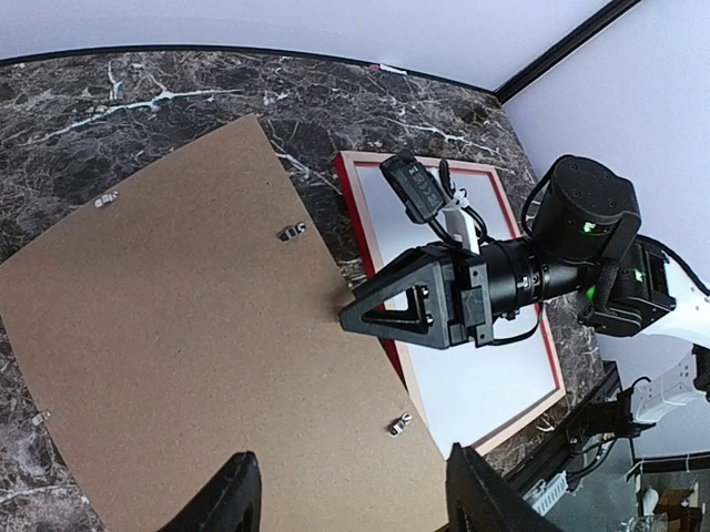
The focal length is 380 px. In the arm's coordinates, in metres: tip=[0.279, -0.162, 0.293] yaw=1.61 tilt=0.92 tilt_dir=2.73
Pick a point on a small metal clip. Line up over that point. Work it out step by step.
Small metal clip: at (401, 423)
Where the gripper would land: (219, 430)
Offset right in the image ≈ 0.132 m
Offset up in the image ≈ 0.006 m
Image right, in the arm's axes = (cos(yaw), sin(yaw)) = (cos(1.61), sin(1.61)) = (-0.039, 0.999)
Image up, in the arm's axes = (-sin(yaw), cos(yaw)) = (-0.999, -0.039)
Move = offset right × image right + offset up × image up = 0.132 × (-0.039, 0.999) + 0.006 × (-0.999, -0.039) = (-0.011, 0.132) m
Goal = tip + move = (0.279, -0.162) + (-0.011, 0.132) = (0.268, -0.030) m
Distance to move = √((-0.011)² + 0.132²) = 0.132 m
Lined up before moving (within 0.02 m)? 0.132 ≥ 0.02, so no
